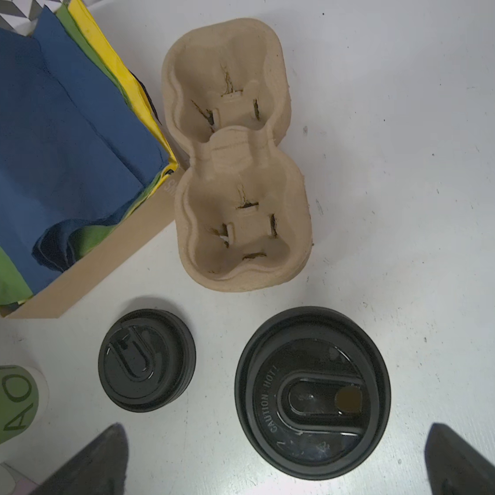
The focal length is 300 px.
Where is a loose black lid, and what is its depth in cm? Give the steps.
Position in the image: (148, 360)
Edges: (98, 360), (194, 360)
Span in the image = 194 − 98 = 96 px
True span ≈ 8.7 cm
Distance = focal length × true span ÷ span in the image = 300 × 8.7 ÷ 96 = 27.2 cm
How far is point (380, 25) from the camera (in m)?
0.309
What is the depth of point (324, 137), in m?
0.300
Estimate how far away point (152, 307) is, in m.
0.302
